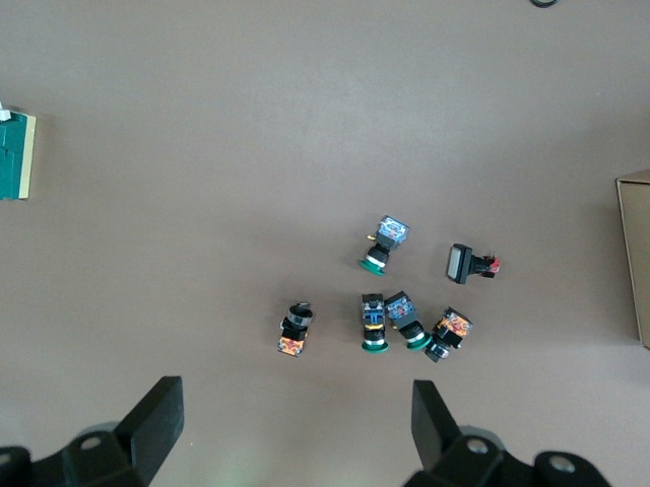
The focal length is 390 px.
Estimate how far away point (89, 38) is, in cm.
53.0
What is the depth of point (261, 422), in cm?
62.5
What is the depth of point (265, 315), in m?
0.590
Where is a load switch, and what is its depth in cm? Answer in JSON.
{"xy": [15, 157], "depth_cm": 54.5}
